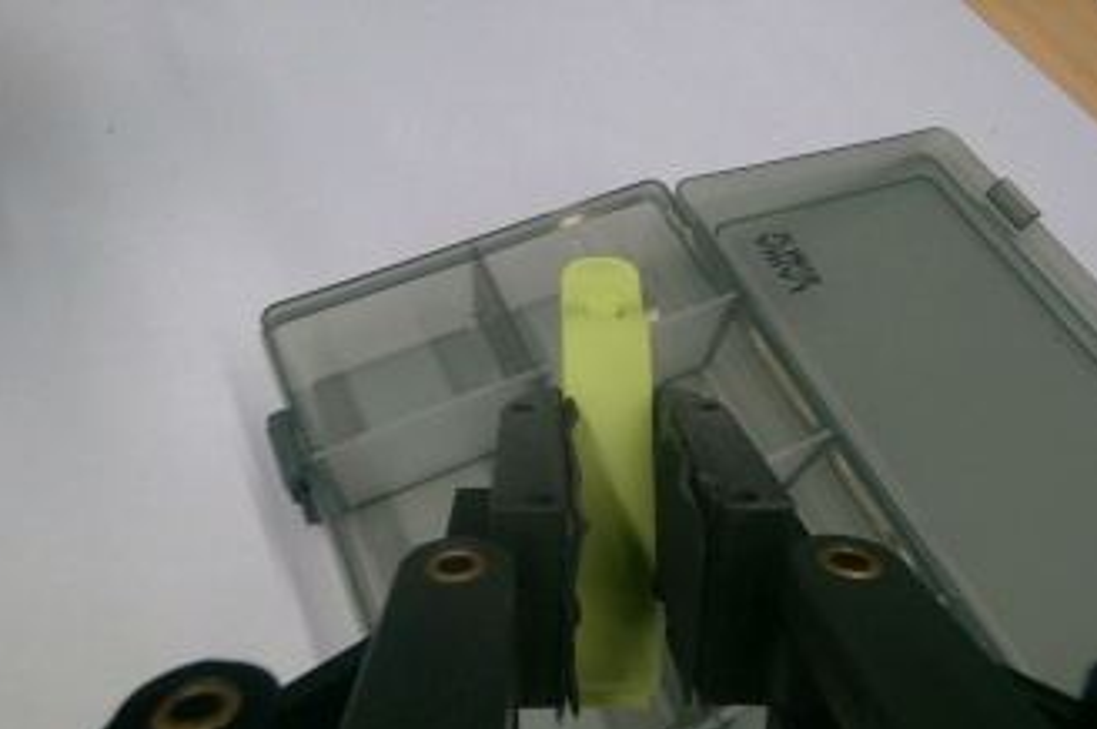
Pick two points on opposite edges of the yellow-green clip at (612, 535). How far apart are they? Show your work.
Actual size ≈ 5.6 cm
Opposite edges: (601, 258), (619, 705)
Apparent size = √((619 − 601)² + (705 − 258)²) = 447 px
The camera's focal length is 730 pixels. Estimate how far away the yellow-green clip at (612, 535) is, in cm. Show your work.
Distance = focal length × actual size ÷ apparent size = 730 × 5.6 ÷ 447 = 9.1 cm
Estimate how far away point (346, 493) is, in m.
0.207
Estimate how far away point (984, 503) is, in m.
0.224
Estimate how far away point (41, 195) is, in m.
0.273
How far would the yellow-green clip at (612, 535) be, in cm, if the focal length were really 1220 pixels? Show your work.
Distance = focal length × actual size ÷ apparent size = 1220 × 5.6 ÷ 447 = 15.3 cm
